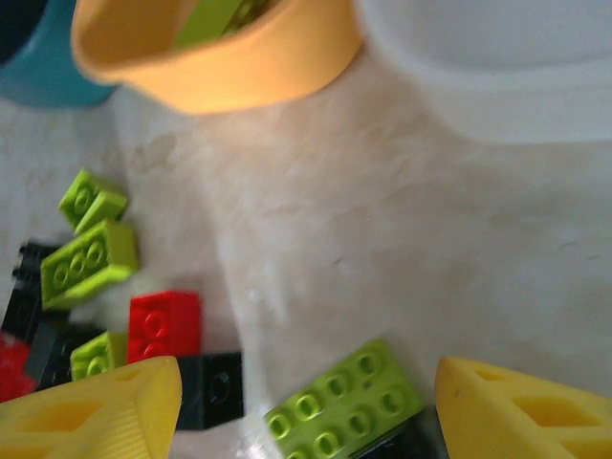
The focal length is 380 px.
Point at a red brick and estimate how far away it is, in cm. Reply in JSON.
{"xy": [164, 324], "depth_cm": 19.0}
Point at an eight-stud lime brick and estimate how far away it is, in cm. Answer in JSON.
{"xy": [344, 406], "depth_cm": 15.1}
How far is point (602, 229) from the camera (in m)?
0.135
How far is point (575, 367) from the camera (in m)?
0.130
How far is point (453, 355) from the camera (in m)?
0.148
